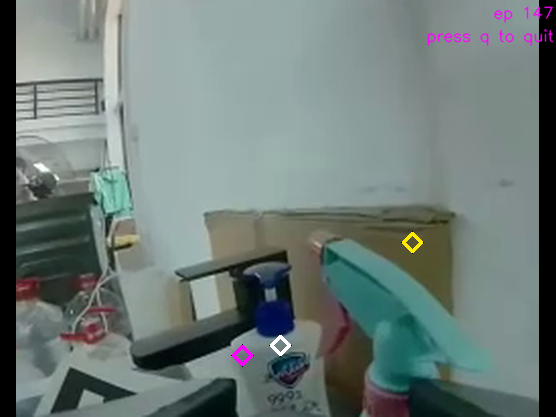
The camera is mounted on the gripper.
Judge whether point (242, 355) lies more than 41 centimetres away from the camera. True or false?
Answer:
False
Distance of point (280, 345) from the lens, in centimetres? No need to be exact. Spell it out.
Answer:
Twenty-two centimetres
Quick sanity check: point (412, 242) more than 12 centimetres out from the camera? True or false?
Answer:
True
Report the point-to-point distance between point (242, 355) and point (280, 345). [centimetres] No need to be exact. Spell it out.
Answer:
Three centimetres
